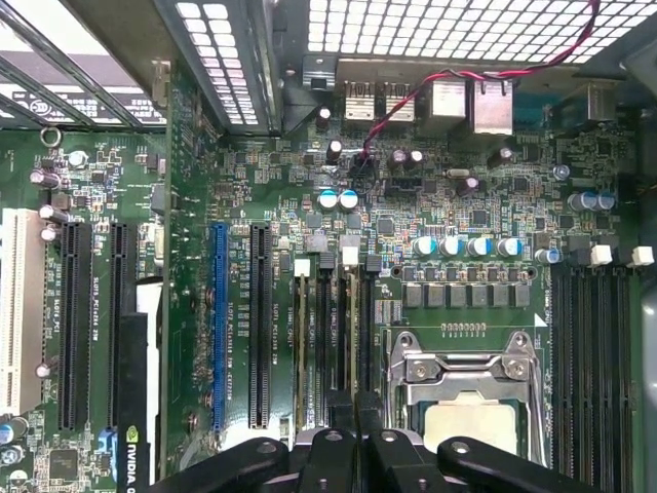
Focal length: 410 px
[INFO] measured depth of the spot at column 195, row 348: 144 mm.
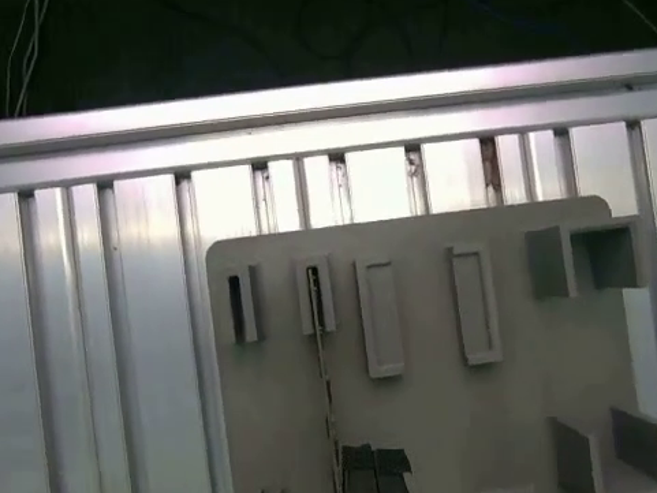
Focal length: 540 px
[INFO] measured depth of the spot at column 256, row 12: 1134 mm.
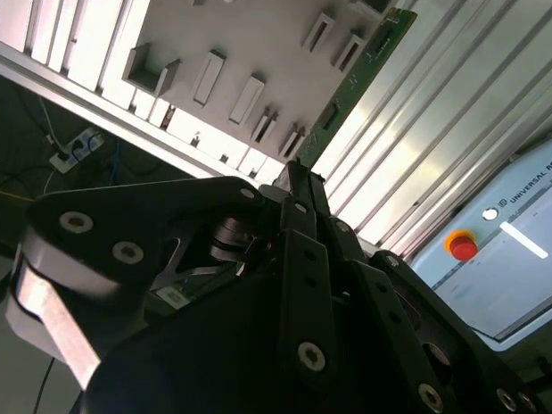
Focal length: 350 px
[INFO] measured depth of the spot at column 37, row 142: 1328 mm.
